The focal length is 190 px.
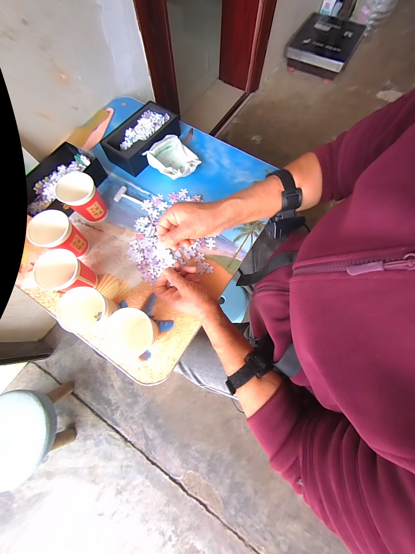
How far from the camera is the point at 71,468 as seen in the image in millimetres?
681

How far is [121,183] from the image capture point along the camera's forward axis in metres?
0.473

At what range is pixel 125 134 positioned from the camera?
0.477 metres

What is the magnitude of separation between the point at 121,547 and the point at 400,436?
984 mm

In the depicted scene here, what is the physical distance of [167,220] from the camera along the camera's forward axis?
1.090 ft

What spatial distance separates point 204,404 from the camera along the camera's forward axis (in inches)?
30.78

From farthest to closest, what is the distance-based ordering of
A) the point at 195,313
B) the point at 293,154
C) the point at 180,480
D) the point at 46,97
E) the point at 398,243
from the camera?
the point at 293,154, the point at 180,480, the point at 46,97, the point at 195,313, the point at 398,243

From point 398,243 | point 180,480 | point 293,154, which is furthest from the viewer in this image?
point 293,154

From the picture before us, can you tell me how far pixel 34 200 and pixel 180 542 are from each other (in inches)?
43.80

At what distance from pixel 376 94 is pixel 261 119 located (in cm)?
76.5

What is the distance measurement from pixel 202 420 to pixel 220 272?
66.7 cm

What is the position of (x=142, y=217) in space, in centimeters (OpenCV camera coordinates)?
(-15.0, -13.8, 44.4)

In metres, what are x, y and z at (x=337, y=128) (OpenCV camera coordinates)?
(0.783, -0.891, 1.154)

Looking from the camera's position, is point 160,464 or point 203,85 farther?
point 203,85

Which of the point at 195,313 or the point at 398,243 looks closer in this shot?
the point at 398,243

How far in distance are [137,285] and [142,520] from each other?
838mm

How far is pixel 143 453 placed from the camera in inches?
28.02

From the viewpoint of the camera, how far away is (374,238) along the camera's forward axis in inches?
6.48

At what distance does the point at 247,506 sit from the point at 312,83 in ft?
7.411

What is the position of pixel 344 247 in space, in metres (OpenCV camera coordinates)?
(0.132, -0.028, 0.185)

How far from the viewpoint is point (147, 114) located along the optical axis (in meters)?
0.487

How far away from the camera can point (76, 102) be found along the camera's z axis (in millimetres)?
489

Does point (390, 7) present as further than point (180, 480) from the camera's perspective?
Yes
